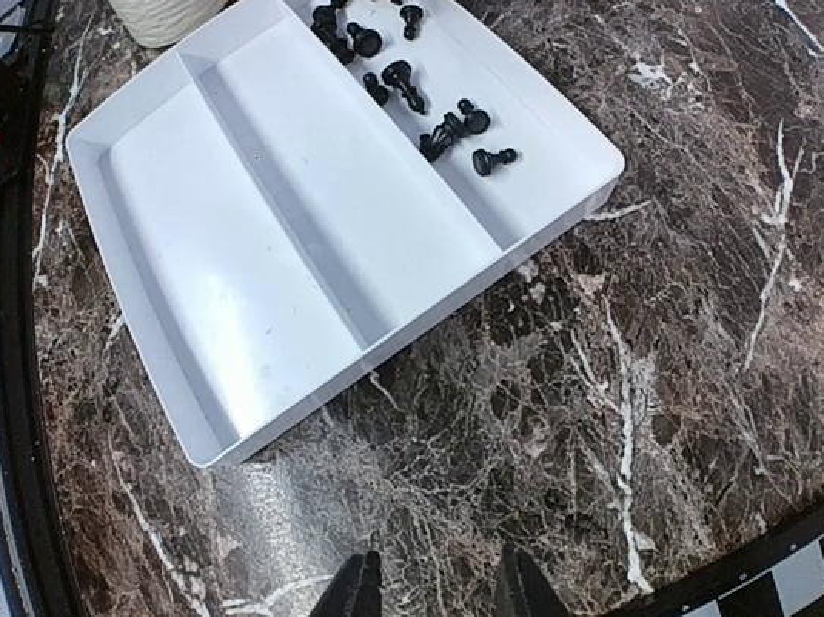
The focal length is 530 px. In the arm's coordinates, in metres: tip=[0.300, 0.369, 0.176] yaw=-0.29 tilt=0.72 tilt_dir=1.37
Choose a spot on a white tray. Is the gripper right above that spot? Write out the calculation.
White tray: at (282, 237)
Going straight down, the gripper lands at: (468, 501)
Offset right in the picture ≈ -0.104 m
Offset up in the picture ≈ 0.144 m
Picture right, in the arm's axes = (cos(yaw), sin(yaw)) = (cos(-0.29), sin(-0.29)) = (0.958, -0.286)
Picture up, in the arm's axes = (-sin(yaw), cos(yaw)) = (0.286, 0.958)
Move = offset right × picture right + offset up × picture up = -0.104 × (0.958, -0.286) + 0.144 × (0.286, 0.958) = (-0.058, 0.168) m
Target = tip + move = (0.300, 0.369) + (-0.058, 0.168) = (0.242, 0.537) m
Distance to move = √((-0.058)² + 0.168²) = 0.178 m
Lined up (within 0.02 m)? 0.178 ≥ 0.02, so no
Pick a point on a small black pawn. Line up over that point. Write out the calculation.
Small black pawn: at (484, 162)
Going straight down, the gripper lands at: (468, 501)
Offset right in the picture ≈ 0.013 m
Offset up in the picture ≈ 0.177 m
Picture right, in the arm's axes = (cos(yaw), sin(yaw)) = (cos(-0.29), sin(-0.29)) = (0.958, -0.286)
Picture up, in the arm's axes = (-sin(yaw), cos(yaw)) = (0.286, 0.958)
Move = offset right × picture right + offset up × picture up = 0.013 × (0.958, -0.286) + 0.177 × (0.286, 0.958) = (0.063, 0.166) m
Target = tip + move = (0.300, 0.369) + (0.063, 0.166) = (0.363, 0.535) m
Distance to move = √(0.063² + 0.166²) = 0.178 m
Lined up to begin with (within 0.02 m)? 0.178 ≥ 0.02, so no
